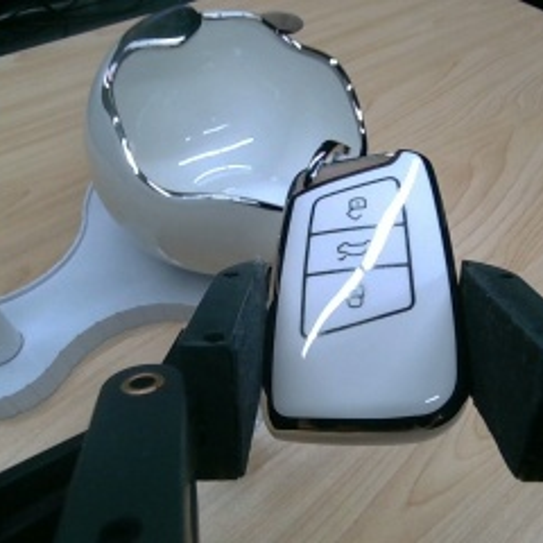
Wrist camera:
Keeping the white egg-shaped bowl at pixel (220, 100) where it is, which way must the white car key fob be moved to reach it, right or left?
left

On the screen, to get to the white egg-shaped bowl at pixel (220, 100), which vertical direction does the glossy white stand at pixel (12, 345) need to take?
up

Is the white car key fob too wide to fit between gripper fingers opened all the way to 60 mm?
no

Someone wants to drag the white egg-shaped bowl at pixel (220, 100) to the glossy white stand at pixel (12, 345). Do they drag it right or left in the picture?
left

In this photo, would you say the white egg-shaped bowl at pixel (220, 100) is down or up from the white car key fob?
up

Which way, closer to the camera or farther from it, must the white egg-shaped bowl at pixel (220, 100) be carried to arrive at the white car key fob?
closer

